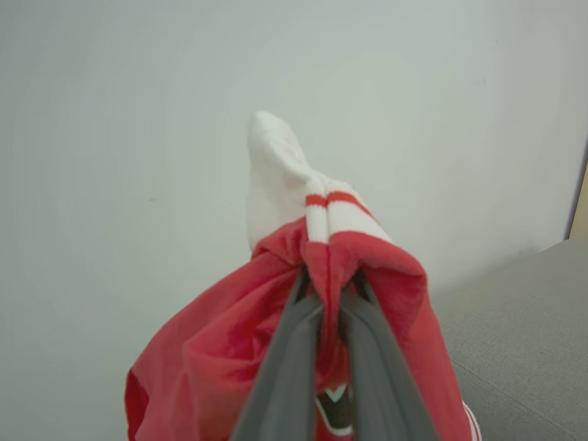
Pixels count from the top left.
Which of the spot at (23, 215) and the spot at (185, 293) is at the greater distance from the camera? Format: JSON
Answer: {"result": "spot at (185, 293)"}
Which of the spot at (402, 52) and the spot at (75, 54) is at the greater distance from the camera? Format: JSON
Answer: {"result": "spot at (402, 52)"}
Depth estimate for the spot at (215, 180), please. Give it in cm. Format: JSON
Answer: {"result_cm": 46.9}
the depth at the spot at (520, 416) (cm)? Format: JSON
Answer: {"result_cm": 38.9}
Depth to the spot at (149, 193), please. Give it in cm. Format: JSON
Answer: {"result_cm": 42.9}
